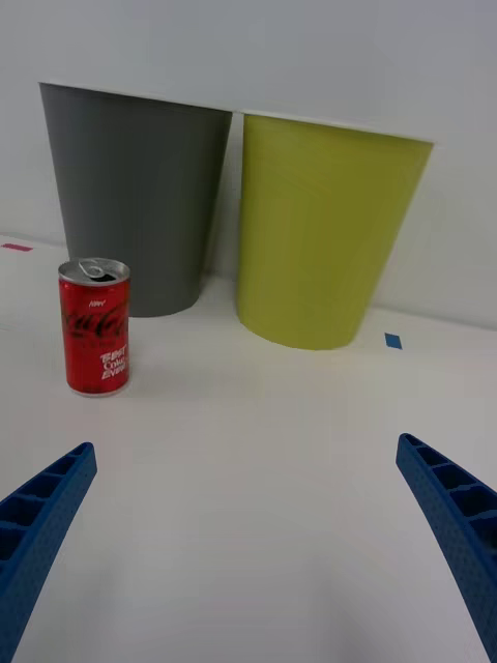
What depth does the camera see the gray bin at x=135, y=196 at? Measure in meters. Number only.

0.401

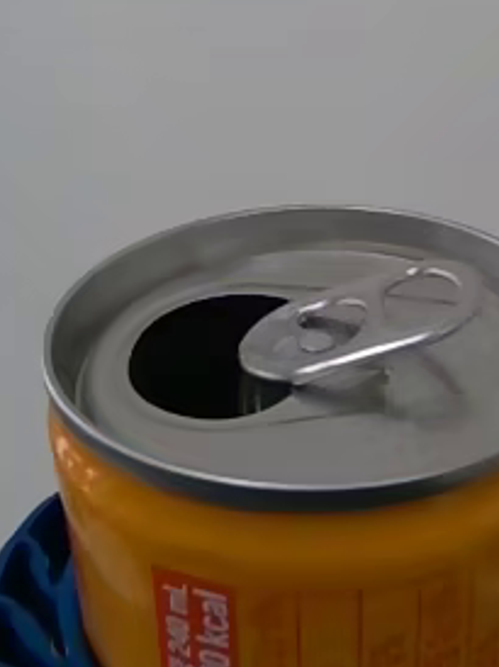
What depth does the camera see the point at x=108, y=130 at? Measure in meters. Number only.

0.410

